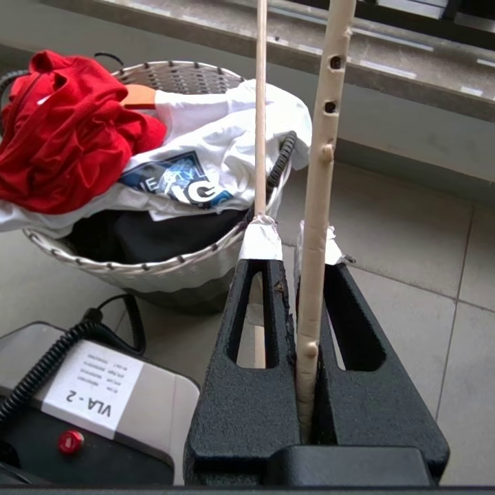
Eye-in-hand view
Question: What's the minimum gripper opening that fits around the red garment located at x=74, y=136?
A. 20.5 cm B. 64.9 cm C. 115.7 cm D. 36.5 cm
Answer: A

